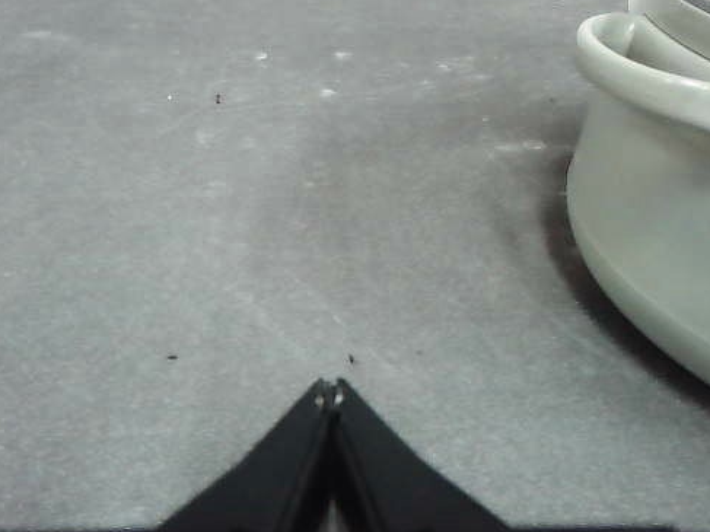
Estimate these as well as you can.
Taking the spot at column 293, row 449 as the reference, the spot at column 493, row 404 is farther away by 15.3 cm.
Checking the spot at column 357, row 451 against the spot at column 346, row 184, the farther from the camera turns out to be the spot at column 346, row 184.
The distance between the lens and the spot at column 602, row 163 is 26.5 cm.
